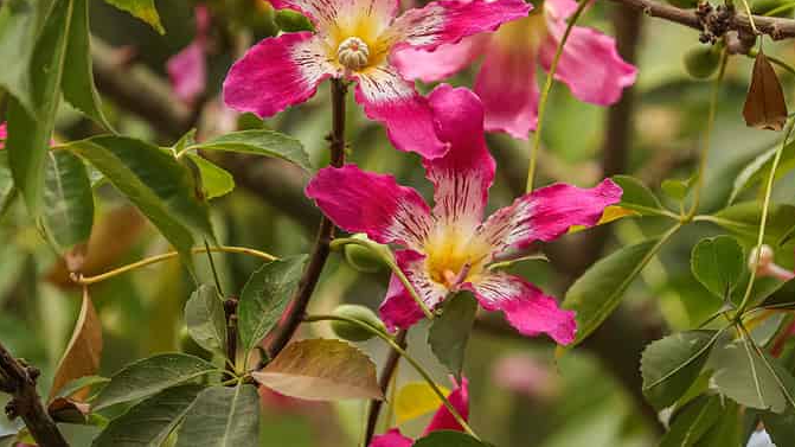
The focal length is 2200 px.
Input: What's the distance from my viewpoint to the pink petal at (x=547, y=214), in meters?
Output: approx. 0.880m
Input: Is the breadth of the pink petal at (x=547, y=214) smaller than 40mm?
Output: yep
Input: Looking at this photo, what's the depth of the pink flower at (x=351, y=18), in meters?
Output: approx. 0.895m
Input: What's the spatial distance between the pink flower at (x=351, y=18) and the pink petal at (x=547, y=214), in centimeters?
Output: approx. 11.3cm
